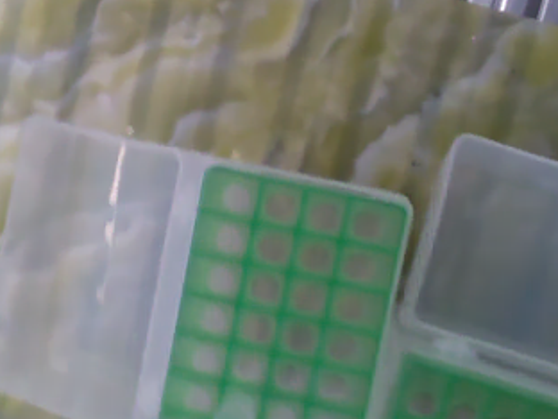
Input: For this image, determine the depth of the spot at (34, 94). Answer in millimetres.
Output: 458 millimetres.
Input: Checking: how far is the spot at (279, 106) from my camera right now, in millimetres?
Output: 451 millimetres.
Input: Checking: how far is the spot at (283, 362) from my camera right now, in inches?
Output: 12.8 inches.
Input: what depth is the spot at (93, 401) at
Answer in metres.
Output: 0.468 metres.
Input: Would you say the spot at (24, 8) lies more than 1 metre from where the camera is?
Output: Nope.
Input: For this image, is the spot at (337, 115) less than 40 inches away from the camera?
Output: Yep.
